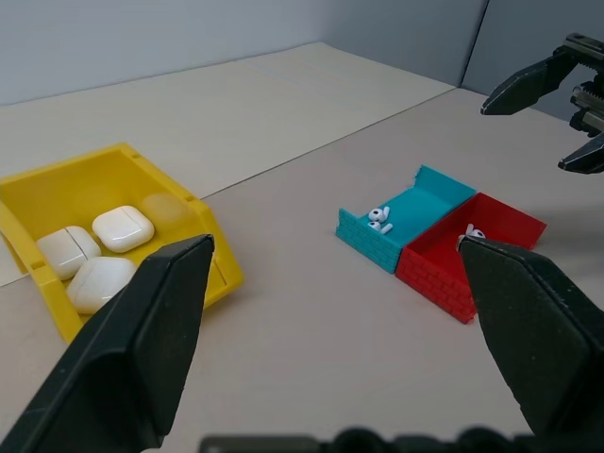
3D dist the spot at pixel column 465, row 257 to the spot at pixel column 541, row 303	3 centimetres
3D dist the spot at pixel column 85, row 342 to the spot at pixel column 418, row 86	78 centimetres
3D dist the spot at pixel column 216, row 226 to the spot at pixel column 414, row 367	17 centimetres
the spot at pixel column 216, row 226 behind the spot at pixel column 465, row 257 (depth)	17 centimetres
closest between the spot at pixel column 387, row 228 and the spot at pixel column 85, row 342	the spot at pixel column 85, row 342
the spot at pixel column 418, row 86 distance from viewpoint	73 centimetres
